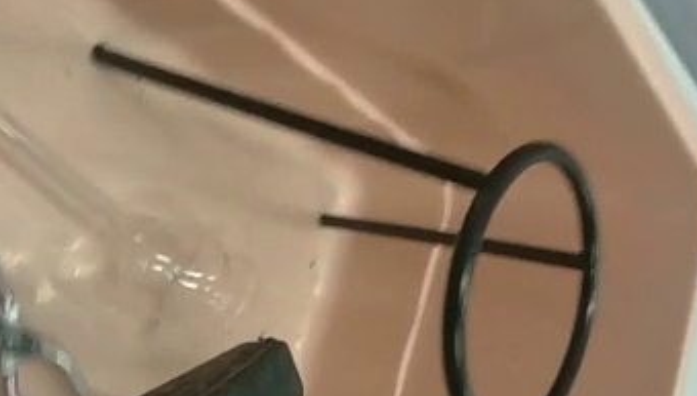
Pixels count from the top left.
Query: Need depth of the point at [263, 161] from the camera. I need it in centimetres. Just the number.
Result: 32.8
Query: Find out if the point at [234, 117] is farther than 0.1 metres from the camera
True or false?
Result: true
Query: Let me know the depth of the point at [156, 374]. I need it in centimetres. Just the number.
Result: 29.9
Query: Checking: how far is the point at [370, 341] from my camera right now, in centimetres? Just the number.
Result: 34.8
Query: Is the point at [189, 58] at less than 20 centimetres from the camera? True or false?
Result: false
